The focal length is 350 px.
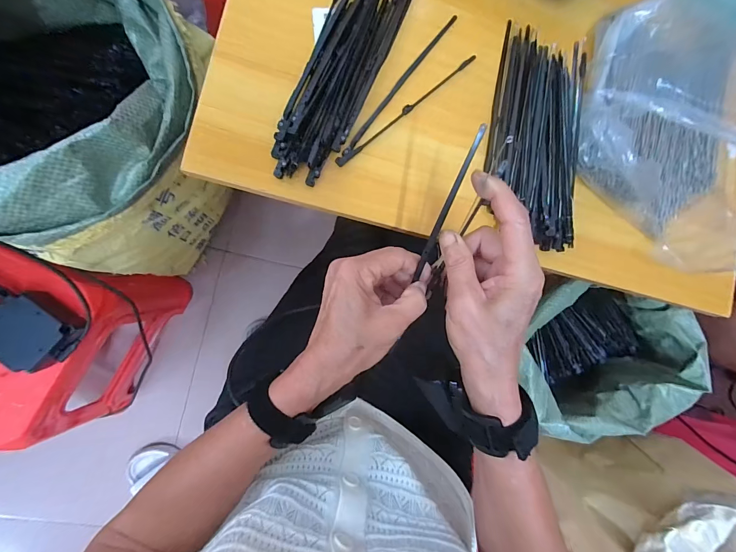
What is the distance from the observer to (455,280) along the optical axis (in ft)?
0.783

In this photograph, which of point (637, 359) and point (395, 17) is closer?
point (395, 17)

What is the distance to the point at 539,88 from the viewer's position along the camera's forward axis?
33.4 cm

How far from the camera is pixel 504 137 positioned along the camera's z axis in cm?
33.5

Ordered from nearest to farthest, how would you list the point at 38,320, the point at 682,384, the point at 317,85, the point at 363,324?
the point at 363,324 → the point at 317,85 → the point at 38,320 → the point at 682,384

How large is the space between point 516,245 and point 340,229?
0.398 metres

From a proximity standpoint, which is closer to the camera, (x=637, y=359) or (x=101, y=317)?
(x=101, y=317)

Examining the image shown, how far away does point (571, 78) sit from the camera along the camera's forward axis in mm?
332

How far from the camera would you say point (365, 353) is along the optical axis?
237 millimetres

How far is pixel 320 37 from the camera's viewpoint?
304mm

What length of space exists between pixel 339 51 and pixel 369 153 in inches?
3.55

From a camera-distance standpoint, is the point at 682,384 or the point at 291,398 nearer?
the point at 291,398

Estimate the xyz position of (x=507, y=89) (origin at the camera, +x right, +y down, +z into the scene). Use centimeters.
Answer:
(13.7, -18.4, 33.9)

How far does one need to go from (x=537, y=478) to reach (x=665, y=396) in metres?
0.484

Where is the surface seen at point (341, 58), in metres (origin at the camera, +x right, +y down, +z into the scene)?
(-0.023, -0.191, 0.302)

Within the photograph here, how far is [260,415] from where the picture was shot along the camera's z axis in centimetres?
24.7

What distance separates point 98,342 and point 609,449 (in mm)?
844

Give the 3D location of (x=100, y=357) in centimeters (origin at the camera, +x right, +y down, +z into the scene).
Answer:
(-54.2, 16.6, 70.0)

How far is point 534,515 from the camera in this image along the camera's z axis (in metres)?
0.254

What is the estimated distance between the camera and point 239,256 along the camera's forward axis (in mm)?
795

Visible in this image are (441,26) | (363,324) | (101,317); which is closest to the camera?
(363,324)

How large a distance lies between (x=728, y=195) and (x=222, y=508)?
581mm

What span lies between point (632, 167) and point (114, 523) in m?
0.513
